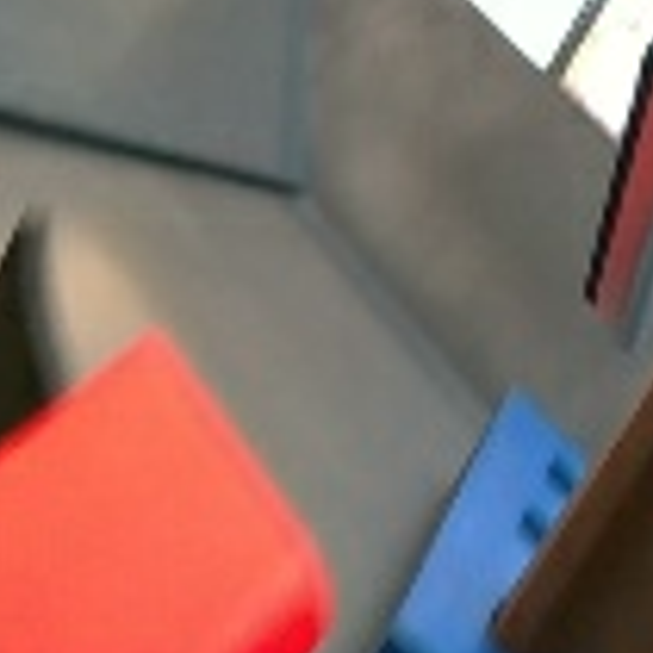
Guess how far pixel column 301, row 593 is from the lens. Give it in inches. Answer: 6.5 inches
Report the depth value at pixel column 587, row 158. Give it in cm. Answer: 58.6 centimeters
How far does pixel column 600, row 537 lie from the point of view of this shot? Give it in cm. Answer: 26.6 centimeters
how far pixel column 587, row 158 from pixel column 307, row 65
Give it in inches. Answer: 7.6 inches
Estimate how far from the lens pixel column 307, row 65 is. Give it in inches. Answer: 25.7 inches
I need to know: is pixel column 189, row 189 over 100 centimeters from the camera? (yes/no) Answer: No
